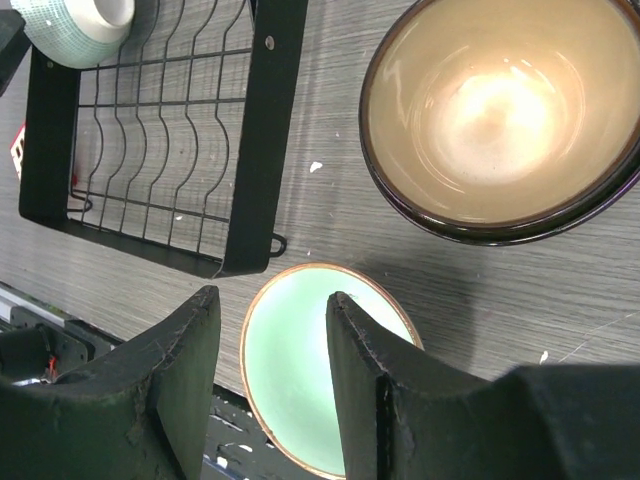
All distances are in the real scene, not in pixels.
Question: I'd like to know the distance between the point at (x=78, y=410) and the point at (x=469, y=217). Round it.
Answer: About 17 centimeters

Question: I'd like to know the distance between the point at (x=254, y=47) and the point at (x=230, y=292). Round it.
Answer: About 19 centimeters

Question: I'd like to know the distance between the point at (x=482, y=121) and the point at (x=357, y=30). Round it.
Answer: About 12 centimeters

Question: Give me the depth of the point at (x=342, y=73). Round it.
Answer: About 30 centimeters

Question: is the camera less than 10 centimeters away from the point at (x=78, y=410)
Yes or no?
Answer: Yes

